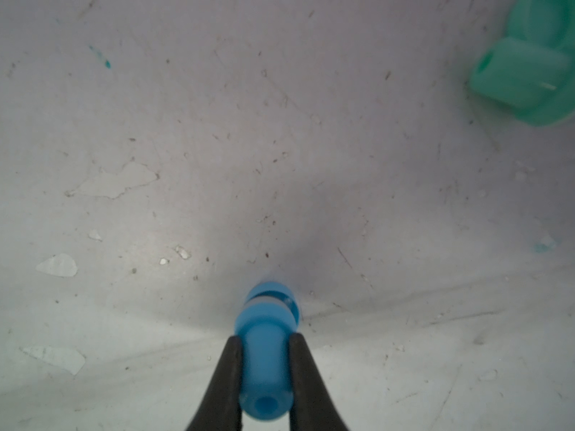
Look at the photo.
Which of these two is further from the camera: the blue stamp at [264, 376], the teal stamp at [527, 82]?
I'd go with the teal stamp.
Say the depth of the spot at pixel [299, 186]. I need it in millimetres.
The spot at pixel [299, 186] sits about 109 mm away.
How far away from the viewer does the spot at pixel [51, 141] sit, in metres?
Roughly 0.091 m.
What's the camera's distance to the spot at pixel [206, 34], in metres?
Looks like 0.091 m.
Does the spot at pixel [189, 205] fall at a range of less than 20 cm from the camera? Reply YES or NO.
YES.
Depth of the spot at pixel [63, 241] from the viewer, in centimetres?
The depth is 10.0 cm.
